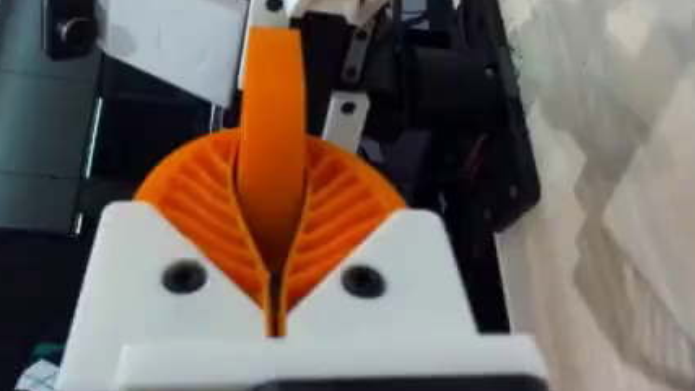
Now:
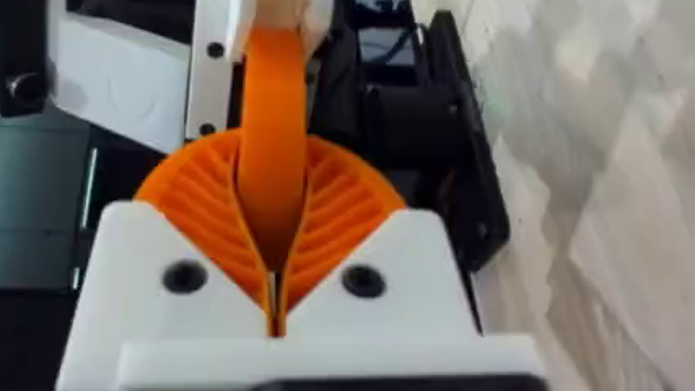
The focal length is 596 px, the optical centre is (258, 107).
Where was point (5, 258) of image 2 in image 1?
[12, 200]
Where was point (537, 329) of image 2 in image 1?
[563, 290]
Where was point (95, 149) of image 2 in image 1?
[100, 99]
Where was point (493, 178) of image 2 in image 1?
[527, 143]
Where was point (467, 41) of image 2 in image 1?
[508, 5]
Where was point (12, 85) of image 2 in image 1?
[62, 29]
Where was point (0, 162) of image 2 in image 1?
[9, 106]
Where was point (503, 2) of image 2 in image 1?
out of view
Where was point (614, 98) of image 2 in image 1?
[665, 69]
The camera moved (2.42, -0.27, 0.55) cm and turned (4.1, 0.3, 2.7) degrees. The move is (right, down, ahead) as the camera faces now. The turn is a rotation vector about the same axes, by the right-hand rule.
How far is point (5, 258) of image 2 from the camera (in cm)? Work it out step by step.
Same point in image 1: (12, 200)
Lens distortion: small
Without the rotation = (12, 200) rotated by (-4.1, -0.3, -2.7) degrees = (10, 256)
Disparity in x = 10 - 5 = 5 px, too small to triangulate
Estimated depth ≈ 322.8 cm
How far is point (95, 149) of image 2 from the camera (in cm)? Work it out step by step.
Same point in image 1: (100, 99)
Lens distortion: small
Without the rotation = (100, 99) rotated by (-4.1, -0.3, -2.7) degrees = (97, 149)
Disparity in x = 97 - 95 = 2 px, too small to triangulate
Estimated depth ≈ 358.0 cm
